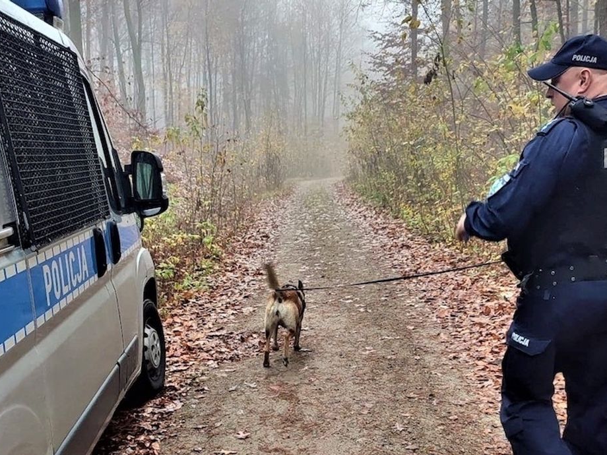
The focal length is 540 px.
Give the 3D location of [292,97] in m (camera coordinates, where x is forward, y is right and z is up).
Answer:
(59.43, -1.22, 14.43)

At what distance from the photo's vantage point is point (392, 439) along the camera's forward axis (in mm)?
3799

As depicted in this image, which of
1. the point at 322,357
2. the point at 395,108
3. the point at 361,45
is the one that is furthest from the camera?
the point at 361,45

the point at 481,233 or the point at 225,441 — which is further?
the point at 225,441

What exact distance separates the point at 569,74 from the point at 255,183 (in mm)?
18126

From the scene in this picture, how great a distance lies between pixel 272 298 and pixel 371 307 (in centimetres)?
221

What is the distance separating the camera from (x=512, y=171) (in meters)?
2.44

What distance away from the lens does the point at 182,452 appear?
3.76 meters

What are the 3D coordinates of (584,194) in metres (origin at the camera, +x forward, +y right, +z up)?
(2.27, 1.16, 0.14)

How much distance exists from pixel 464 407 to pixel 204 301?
4304mm

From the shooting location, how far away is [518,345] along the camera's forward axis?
2436mm

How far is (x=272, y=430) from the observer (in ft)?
13.1

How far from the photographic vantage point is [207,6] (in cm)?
3259

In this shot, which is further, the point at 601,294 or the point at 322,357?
the point at 322,357

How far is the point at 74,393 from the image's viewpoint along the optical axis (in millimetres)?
2408

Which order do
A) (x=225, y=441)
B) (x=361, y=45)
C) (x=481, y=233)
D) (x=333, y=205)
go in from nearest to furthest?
(x=481, y=233)
(x=225, y=441)
(x=333, y=205)
(x=361, y=45)

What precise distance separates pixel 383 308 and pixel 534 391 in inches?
175

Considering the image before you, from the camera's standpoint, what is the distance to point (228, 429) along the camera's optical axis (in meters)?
4.03

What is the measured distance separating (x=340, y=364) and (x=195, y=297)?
10.6 feet

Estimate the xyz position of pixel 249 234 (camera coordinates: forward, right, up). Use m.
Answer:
(12.87, -1.31, -0.17)

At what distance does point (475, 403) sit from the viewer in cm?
427

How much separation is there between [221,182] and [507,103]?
585 cm

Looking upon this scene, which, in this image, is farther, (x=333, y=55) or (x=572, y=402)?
(x=333, y=55)
